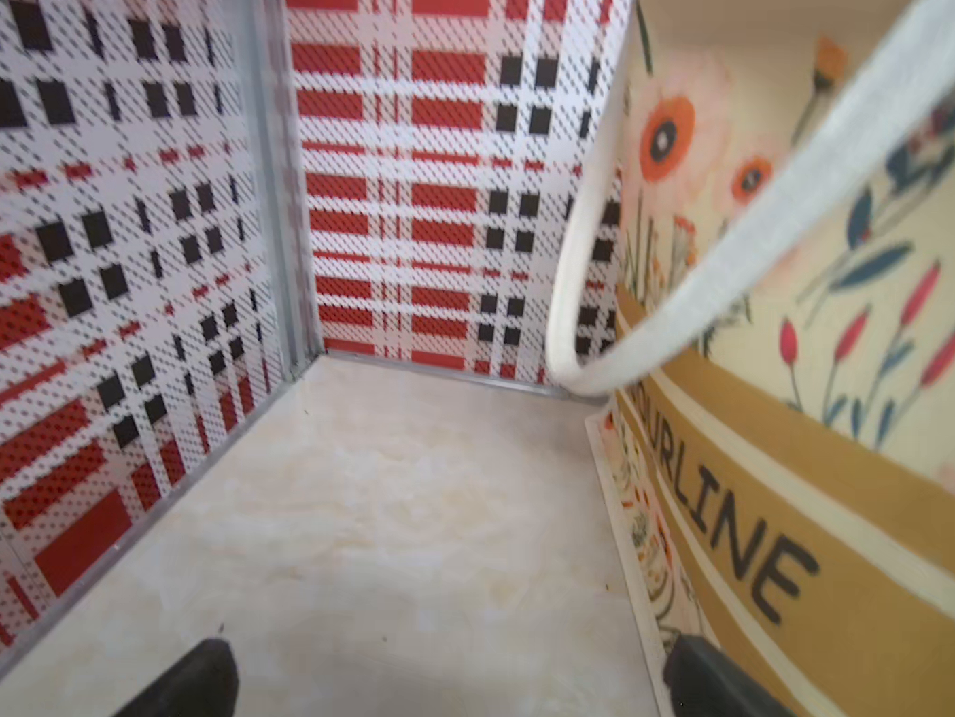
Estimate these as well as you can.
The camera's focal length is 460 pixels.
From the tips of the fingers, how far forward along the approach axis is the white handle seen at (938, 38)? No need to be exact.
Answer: Roughly 5 cm
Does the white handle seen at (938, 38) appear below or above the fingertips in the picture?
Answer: Above
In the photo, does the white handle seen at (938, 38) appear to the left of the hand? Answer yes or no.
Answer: No
